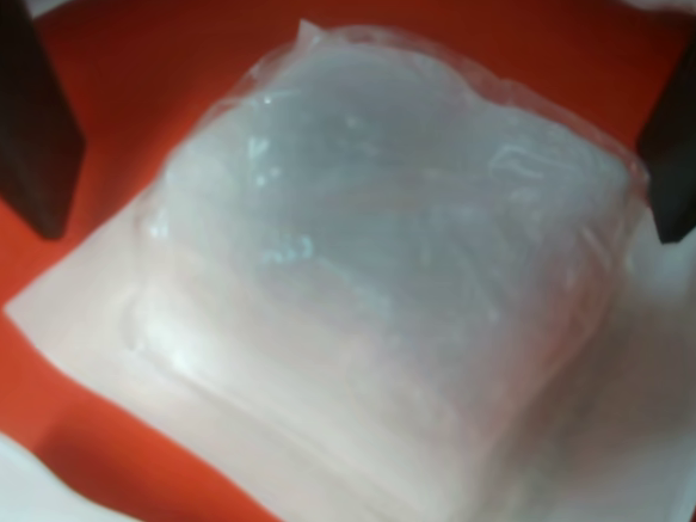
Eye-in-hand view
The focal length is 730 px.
The distance between the camera and pixel (356, 190) comes out to 11.6 centimetres.
Checking pixel (615, 79) against pixel (334, 277), the farther from the camera turns out to be pixel (615, 79).
The image puts pixel (336, 263) at a depth of 10.8 centimetres.
Seen from the camera, pixel (529, 471) lies at a depth of 9.4 centimetres.
Pixel (37, 324) sits 10.2 centimetres from the camera.
